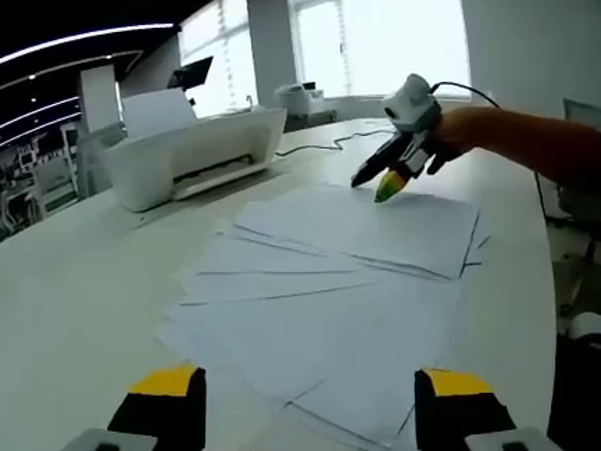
The point at x=72, y=268 is how far from the camera? Use centimeters. A rough figure will do.
Answer:
approximately 34 cm
is the point at x=314, y=375 more distant from the lens than the white printer at pixel x=196, y=151
(Y/N)
Answer:
N
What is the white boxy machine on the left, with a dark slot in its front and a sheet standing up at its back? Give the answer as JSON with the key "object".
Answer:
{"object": "printer"}
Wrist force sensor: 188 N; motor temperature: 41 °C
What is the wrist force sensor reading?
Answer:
188 N
is the point at x=343, y=403 closer than 7 cm to the camera
(Y/N)
Answer:
N
Not the pixel distance, the real one: how far is the point at x=314, y=375 from the point at x=189, y=128? Use centimeters. A rough figure will do.
Answer:
approximately 50 cm
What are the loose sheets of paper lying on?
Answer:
The sheets of paper are lying on a white table.
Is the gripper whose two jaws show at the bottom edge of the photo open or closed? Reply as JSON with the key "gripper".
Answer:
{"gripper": "open"}
